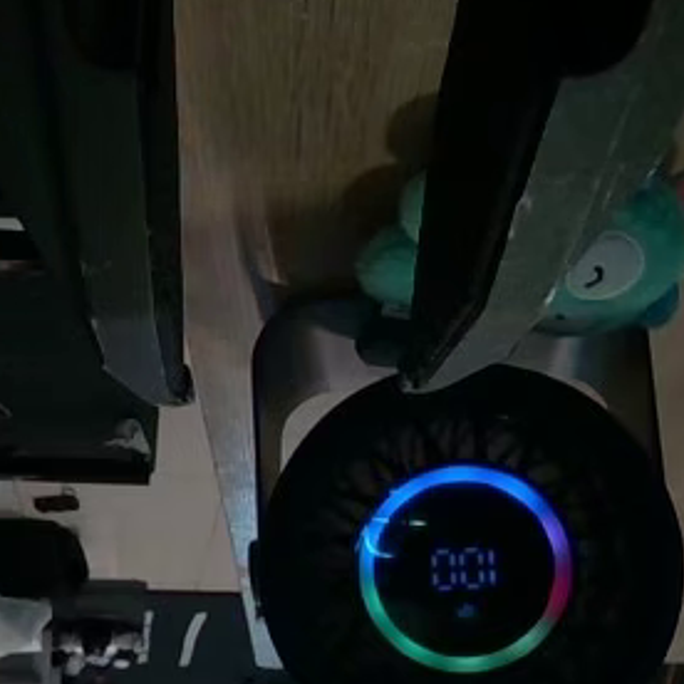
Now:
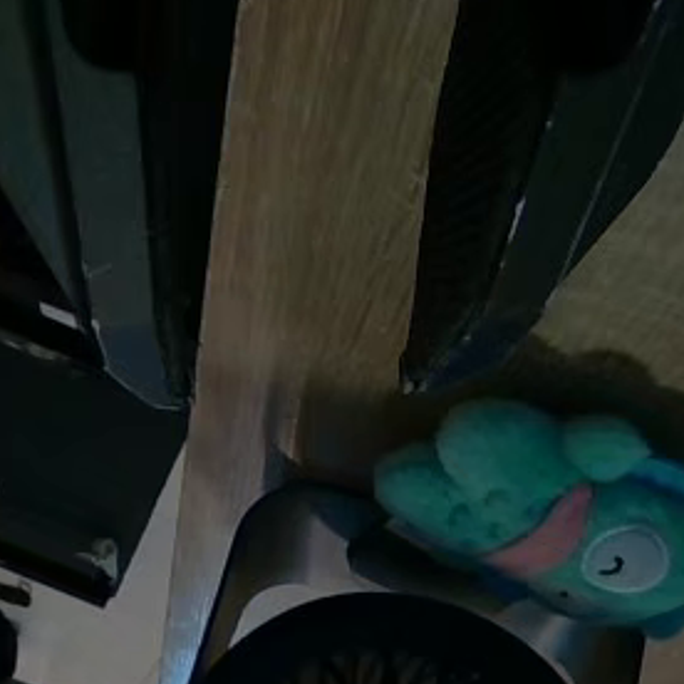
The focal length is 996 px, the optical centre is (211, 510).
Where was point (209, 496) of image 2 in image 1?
[215, 343]
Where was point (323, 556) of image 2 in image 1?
[336, 360]
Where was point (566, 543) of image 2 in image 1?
hidden
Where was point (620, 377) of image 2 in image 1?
hidden
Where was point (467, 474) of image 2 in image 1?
hidden
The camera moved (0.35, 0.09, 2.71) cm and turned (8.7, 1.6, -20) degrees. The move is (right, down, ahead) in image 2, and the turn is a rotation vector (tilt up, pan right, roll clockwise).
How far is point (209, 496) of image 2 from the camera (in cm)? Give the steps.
In image 1: (215, 343)
Lens distortion: small
Without the rotation = (215, 343) rotated by (-8.7, -1.6, 20) degrees = (218, 499)
Shift in x = 218 - 209 = 9 px, too small to triangulate
Estimated depth ~ 38.0 cm
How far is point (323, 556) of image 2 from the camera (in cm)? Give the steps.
In image 1: (336, 360)
Lens distortion: small
Without the rotation = (336, 360) rotated by (-8.7, -1.6, 20) degrees = (325, 556)
Shift in x = 325 - 323 = 2 px, too small to triangulate
Estimated depth ~ 31.4 cm
